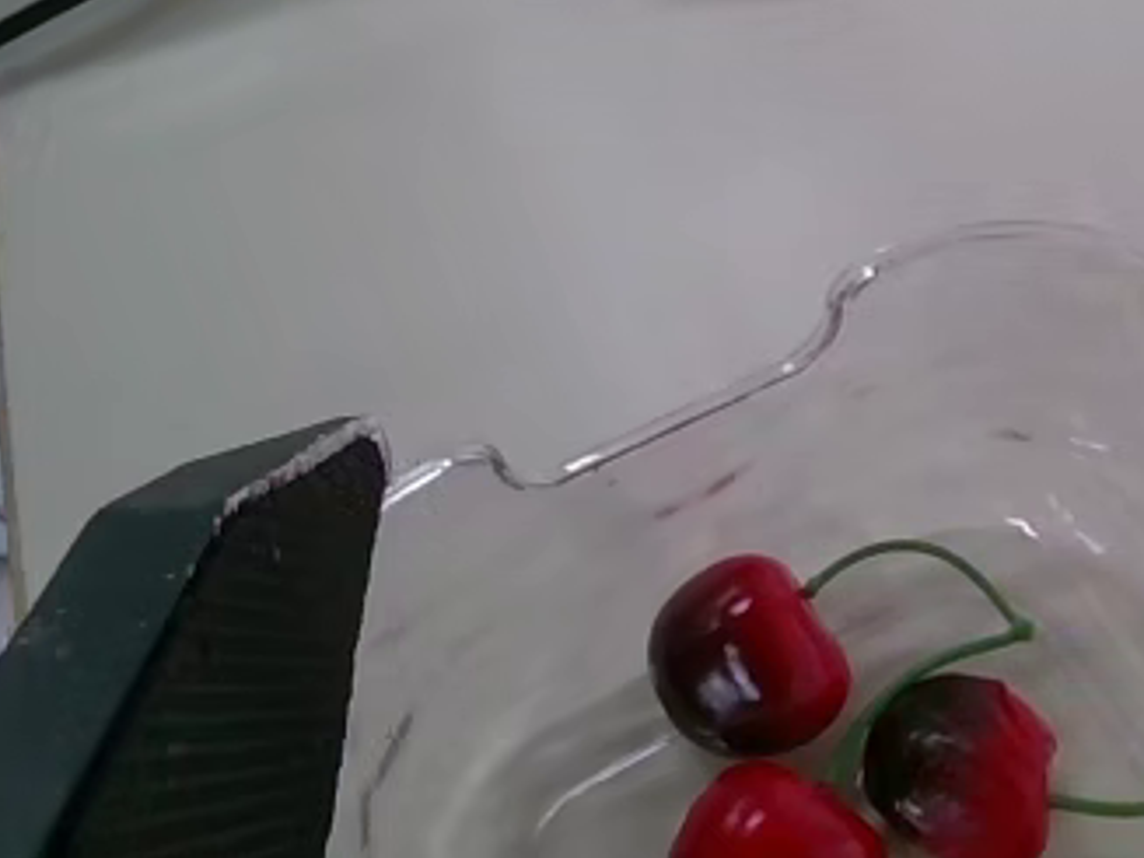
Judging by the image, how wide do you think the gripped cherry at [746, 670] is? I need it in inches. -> 1.2 in
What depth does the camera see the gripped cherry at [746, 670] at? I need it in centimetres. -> 22.2 cm
